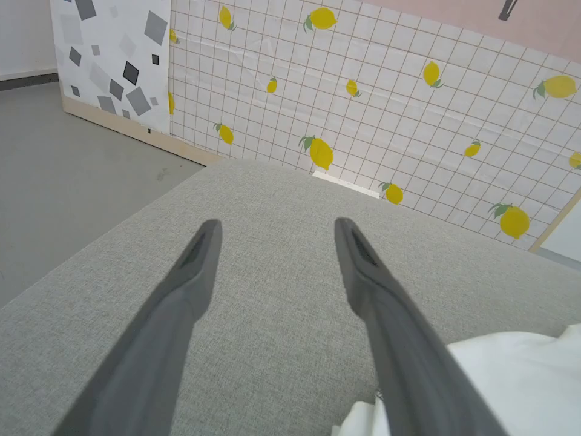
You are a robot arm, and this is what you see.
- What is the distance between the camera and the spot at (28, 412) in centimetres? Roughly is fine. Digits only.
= 15
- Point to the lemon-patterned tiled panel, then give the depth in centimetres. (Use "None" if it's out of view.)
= (394, 103), 83 centimetres
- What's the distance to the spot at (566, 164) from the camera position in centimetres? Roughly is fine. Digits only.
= 78
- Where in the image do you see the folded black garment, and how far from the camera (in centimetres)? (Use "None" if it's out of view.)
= None
